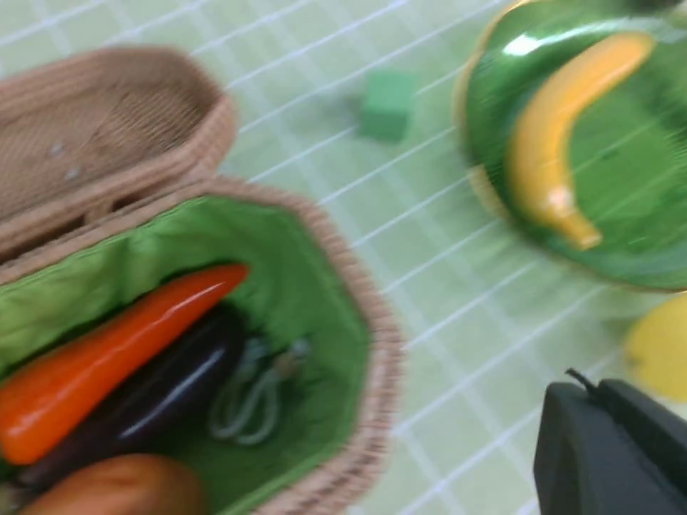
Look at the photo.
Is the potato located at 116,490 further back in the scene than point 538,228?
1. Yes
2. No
2. No
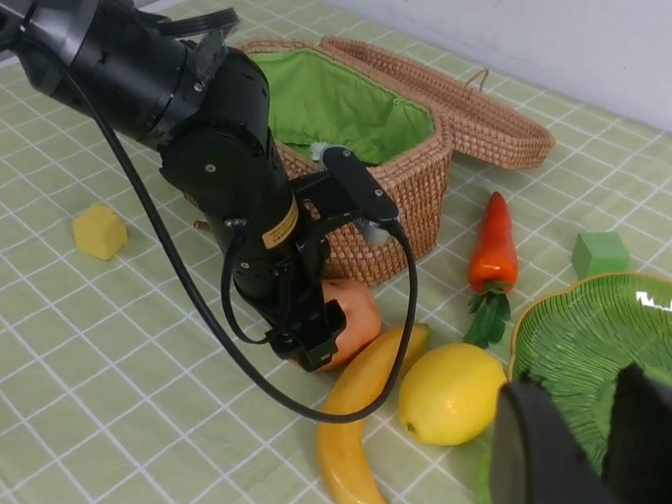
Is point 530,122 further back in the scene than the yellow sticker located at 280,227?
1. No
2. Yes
2. Yes
